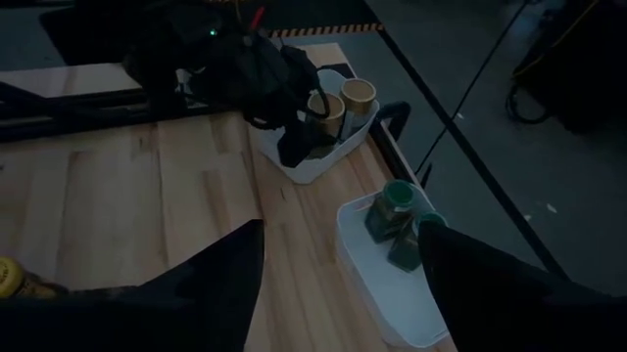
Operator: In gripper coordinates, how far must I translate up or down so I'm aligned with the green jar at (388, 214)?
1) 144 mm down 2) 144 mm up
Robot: 1) 144 mm down
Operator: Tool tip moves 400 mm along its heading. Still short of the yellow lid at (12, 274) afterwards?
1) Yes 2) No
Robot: 2) No
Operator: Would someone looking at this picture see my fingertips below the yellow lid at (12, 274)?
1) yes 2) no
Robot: 2) no
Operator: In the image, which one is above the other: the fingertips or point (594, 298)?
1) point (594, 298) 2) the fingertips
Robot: 2) the fingertips
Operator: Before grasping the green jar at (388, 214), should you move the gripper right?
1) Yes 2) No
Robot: 1) Yes
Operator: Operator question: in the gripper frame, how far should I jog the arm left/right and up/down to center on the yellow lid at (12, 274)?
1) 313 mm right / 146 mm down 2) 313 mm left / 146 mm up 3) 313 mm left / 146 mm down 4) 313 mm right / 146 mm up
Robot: 3) 313 mm left / 146 mm down
